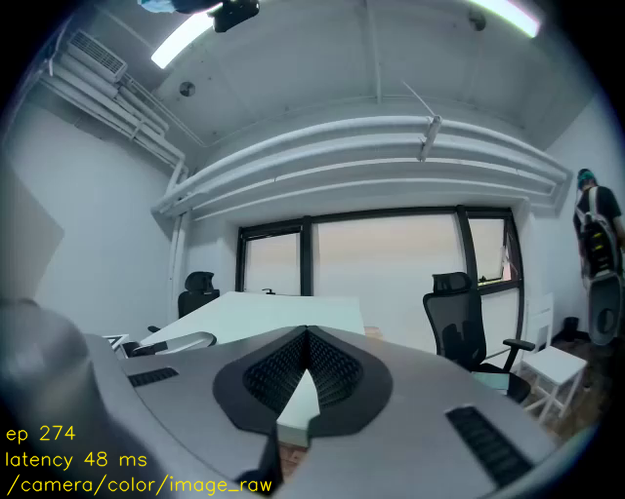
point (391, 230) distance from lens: 1.31 metres
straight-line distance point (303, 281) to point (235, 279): 0.82 metres
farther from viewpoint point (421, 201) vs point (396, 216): Point (396, 216)
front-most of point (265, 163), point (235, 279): Point (265, 163)
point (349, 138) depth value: 0.90 metres
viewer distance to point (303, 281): 1.38 metres
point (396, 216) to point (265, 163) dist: 1.29 metres
